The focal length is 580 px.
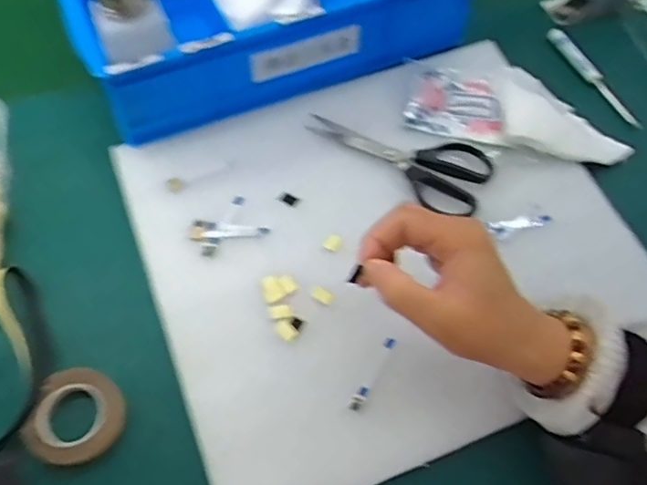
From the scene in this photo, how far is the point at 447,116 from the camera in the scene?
1.682 ft

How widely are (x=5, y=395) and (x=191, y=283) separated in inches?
7.10

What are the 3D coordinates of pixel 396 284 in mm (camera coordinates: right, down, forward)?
(43, 25, 340)

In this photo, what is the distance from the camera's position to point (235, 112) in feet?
1.69

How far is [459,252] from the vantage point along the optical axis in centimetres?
34.1

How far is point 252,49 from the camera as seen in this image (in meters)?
0.48

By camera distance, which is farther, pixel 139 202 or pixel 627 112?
pixel 627 112

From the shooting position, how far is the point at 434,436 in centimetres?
40.0

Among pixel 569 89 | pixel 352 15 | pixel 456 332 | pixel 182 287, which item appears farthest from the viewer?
pixel 569 89

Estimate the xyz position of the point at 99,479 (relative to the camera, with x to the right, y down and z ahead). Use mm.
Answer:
(-148, 156, 383)

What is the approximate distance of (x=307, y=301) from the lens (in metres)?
0.44

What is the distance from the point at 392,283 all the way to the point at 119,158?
0.28 metres

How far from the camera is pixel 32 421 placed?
389 millimetres

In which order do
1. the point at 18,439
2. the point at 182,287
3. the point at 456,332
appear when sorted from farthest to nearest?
the point at 182,287 > the point at 18,439 > the point at 456,332

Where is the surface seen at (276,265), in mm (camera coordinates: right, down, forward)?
(-37, 18, 455)

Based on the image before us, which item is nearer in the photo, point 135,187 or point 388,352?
point 388,352

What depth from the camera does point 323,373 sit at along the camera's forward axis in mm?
418

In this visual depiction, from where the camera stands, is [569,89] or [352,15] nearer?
[352,15]

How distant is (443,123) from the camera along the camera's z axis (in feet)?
1.68

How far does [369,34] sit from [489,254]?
26.4 cm

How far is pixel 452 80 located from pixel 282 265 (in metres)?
0.23

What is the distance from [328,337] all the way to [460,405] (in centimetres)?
10.4

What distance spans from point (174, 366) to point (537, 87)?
1.308ft
